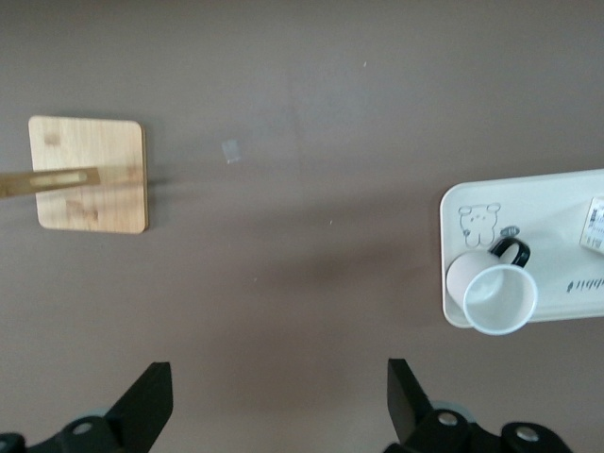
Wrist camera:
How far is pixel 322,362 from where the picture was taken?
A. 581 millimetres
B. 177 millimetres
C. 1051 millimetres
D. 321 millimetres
A
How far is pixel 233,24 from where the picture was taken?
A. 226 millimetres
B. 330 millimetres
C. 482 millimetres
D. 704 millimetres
C
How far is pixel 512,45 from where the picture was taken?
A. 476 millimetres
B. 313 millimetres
A
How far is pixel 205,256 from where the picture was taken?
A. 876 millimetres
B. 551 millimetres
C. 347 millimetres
B
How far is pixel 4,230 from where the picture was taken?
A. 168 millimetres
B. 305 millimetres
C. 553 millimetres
C
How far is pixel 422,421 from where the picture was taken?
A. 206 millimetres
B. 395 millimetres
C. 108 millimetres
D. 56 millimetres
C
